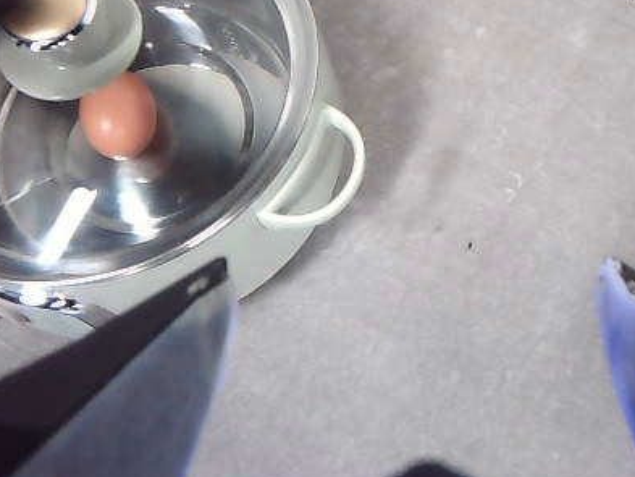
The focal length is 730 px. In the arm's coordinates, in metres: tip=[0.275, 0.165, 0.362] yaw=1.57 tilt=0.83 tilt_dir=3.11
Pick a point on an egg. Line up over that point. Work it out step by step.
Egg: pixel (120, 113)
Where the gripper would land: (391, 432)
Gap right in the picture ≈ -0.164 m
Gap up in the picture ≈ 0.164 m
Picture right, in the arm's axes = (cos(yaw), sin(yaw)) = (cos(1.57), sin(1.57)) = (0.001, 1.000)
Picture up, in the arm's axes = (-sin(yaw), cos(yaw)) = (-1.000, 0.001)
Move = gap right × picture right + gap up × picture up = -0.164 × (0.001, 1.000) + 0.164 × (-1.000, 0.001) = (-0.164, -0.164) m
New position = tip + move = (0.275, 0.165) + (-0.164, -0.164) = (0.111, 0.001) m
Distance to move = √((-0.164)² + (-0.164)²) = 0.232 m
Lined up already (within 0.02 m)? 0.232 ≥ 0.02, so no
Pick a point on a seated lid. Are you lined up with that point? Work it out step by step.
Seated lid: pixel (212, 73)
Where the gripper would land: (391, 432)
Gap right in the picture ≈ -0.132 m
Gap up in the picture ≈ 0.228 m
Picture right, in the arm's axes = (cos(yaw), sin(yaw)) = (cos(1.57), sin(1.57)) = (0.001, 1.000)
Picture up, in the arm's axes = (-sin(yaw), cos(yaw)) = (-1.000, 0.001)
Move = gap right × picture right + gap up × picture up = -0.132 × (0.001, 1.000) + 0.228 × (-1.000, 0.001) = (-0.228, -0.132) m
New position = tip + move = (0.275, 0.165) + (-0.228, -0.132) = (0.047, 0.033) m
Distance to move = √((-0.228)² + (-0.132)²) = 0.263 m
Lined up (within 0.02 m)? 0.263 ≥ 0.02, so no
